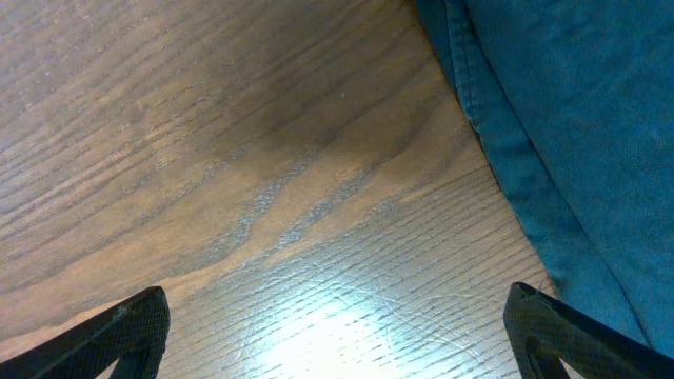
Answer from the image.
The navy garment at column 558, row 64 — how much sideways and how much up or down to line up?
right by 102 mm and up by 58 mm
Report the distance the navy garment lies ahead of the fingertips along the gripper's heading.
roughly 92 mm
